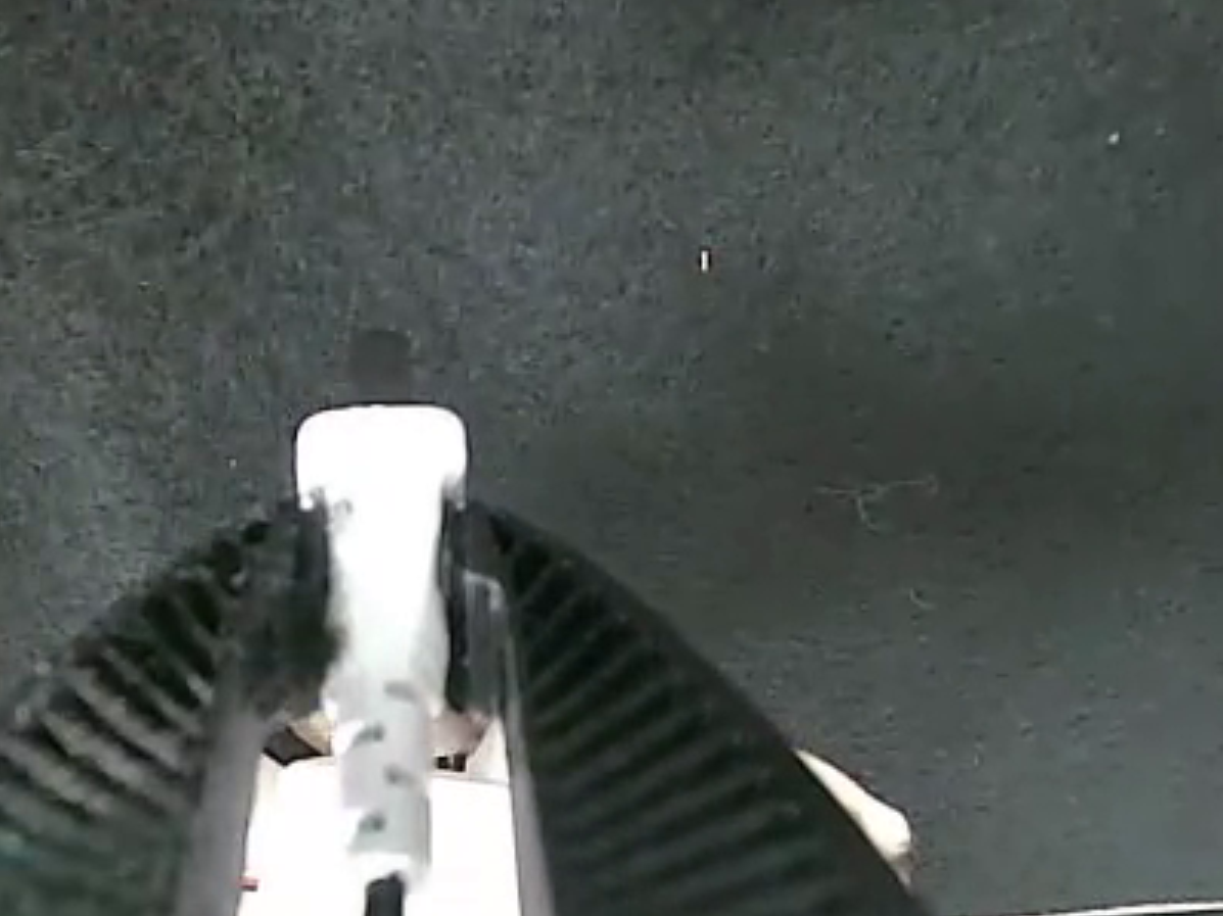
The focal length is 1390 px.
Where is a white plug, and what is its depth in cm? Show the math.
Pixel: (381, 470)
Opposite edges: (381, 408), (381, 877)
Span in pixels = 877 - 408 = 469 px
Real span ~ 4.3 cm
Depth = focal length * real span / span in pixels = 1390 * 4.3 / 469 = 12.7 cm
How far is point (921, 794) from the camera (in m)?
0.234
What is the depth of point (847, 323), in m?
0.180
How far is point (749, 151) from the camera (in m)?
0.166
